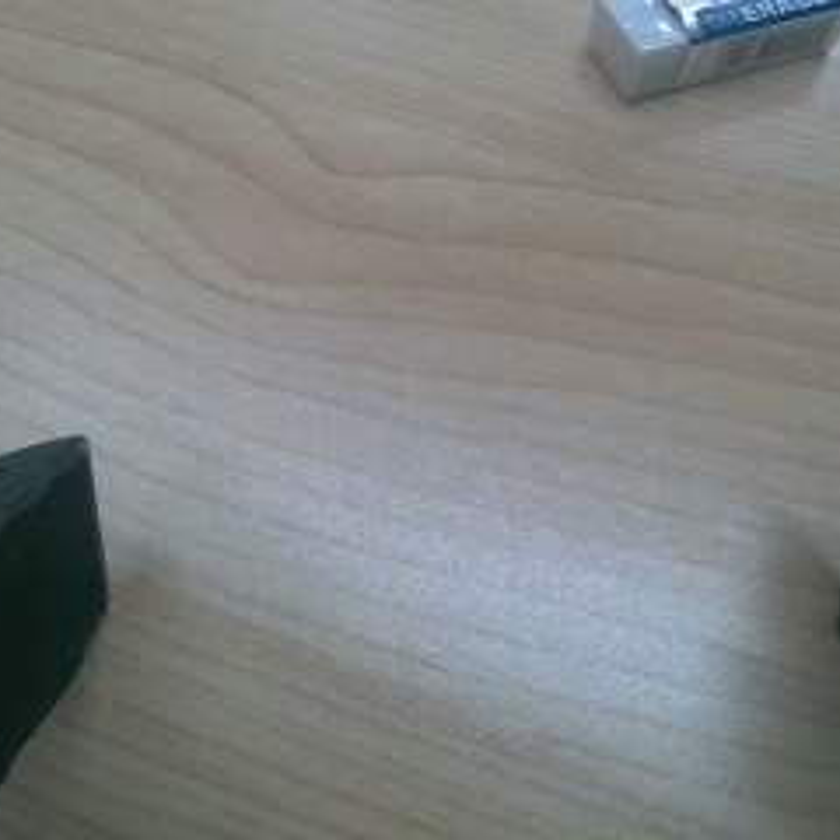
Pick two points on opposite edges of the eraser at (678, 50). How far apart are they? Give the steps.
True size ≈ 4.5 cm
Edges: (589, 50), (827, 50)
Apparent size = 827 - 589 = 238 px
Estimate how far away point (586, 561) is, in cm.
9.9
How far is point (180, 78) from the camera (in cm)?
14.0
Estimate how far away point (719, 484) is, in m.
0.104
